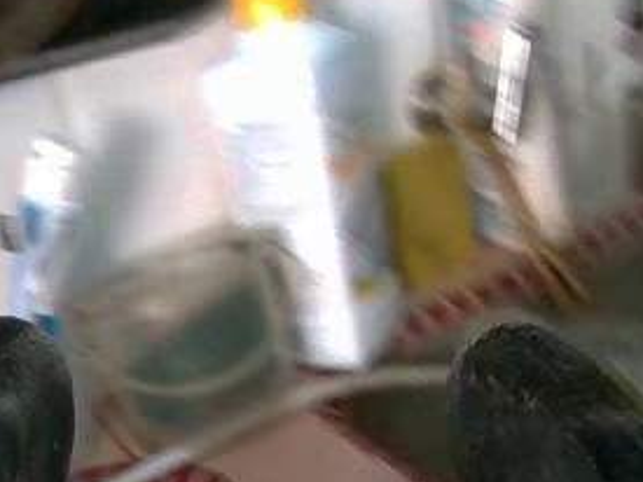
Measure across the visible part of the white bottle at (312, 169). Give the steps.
Real size ≈ 8.7 cm
Edge pixels: (236, 188), (379, 153)
Size in pixels = √((379 - 236)² + (188 - 153)²) = 147 px
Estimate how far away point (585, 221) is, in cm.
66.5
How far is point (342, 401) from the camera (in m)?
0.54
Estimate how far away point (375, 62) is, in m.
0.62
